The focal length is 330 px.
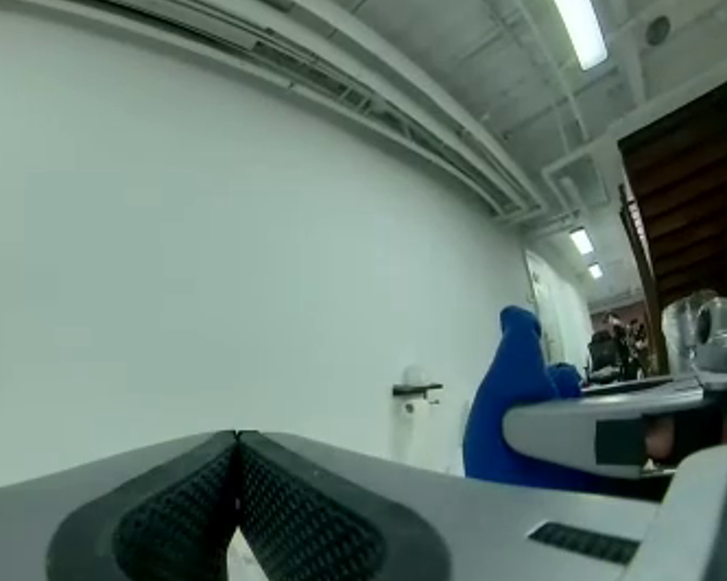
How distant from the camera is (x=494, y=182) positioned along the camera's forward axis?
3216 mm

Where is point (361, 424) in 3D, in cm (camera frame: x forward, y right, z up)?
(141.4, 1.2, -57.6)

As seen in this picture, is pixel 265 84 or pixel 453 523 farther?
pixel 265 84

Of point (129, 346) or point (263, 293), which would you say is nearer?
point (129, 346)

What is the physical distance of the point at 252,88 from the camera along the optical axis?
152.4 cm

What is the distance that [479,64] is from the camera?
2.304 m

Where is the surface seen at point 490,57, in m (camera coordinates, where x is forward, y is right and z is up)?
(2.251, 1.067, 1.670)

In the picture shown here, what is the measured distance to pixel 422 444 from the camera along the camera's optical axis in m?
1.720

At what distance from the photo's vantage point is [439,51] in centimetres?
212.7

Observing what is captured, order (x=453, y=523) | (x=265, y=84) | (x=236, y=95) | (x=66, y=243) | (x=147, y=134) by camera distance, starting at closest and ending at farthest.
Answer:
(x=453, y=523), (x=66, y=243), (x=147, y=134), (x=236, y=95), (x=265, y=84)

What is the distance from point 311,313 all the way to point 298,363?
0.228m

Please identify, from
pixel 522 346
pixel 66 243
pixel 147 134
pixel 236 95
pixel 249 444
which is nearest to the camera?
pixel 249 444

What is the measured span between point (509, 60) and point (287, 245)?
7.683 ft

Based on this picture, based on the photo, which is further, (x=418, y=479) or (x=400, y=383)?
(x=400, y=383)

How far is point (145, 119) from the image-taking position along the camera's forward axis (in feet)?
3.241

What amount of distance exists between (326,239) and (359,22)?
111.3 centimetres

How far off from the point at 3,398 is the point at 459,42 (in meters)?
3.040

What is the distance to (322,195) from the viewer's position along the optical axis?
5.442 feet

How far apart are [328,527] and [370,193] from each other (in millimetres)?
2058

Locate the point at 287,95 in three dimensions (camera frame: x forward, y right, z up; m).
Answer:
(1.731, -0.380, 1.159)

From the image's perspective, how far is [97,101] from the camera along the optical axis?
838mm

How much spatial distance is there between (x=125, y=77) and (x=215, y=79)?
1.587 feet

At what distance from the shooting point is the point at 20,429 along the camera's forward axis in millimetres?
483
